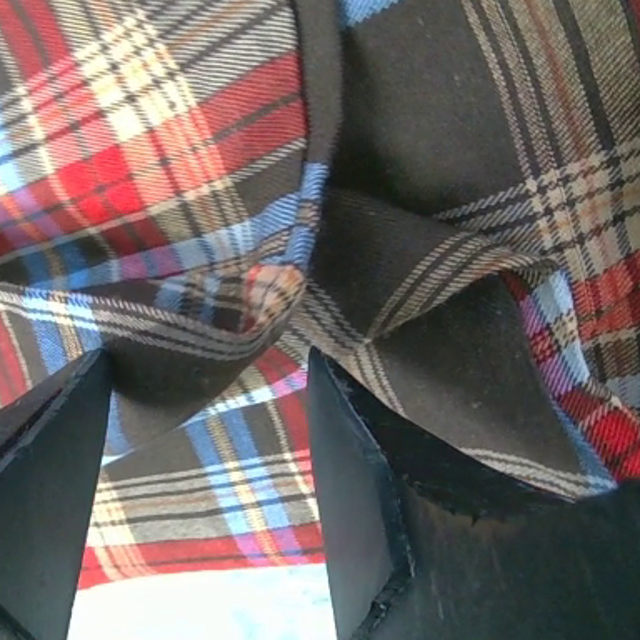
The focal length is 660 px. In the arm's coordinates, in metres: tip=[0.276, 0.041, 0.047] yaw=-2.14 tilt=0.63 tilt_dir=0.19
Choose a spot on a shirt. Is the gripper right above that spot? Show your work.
Shirt: at (412, 132)
Where the gripper would land: (204, 368)
Gap right in the picture ≈ 0.035 m
Gap up in the picture ≈ 0.052 m
Picture right, in the arm's axes = (cos(yaw), sin(yaw)) = (cos(-2.14), sin(-2.14)) = (-0.539, -0.842)
Picture up, in the arm's axes = (-sin(yaw), cos(yaw)) = (0.842, -0.539)
Move = gap right × picture right + gap up × picture up = 0.035 × (-0.539, -0.842) + 0.052 × (0.842, -0.539) = (0.025, -0.057) m
Goal = tip + move = (0.276, 0.041) + (0.025, -0.057) = (0.301, -0.016) m
Distance to move = √(0.025² + (-0.057)²) = 0.062 m
Lined up (within 0.02 m)? 0.062 ≥ 0.02, so no
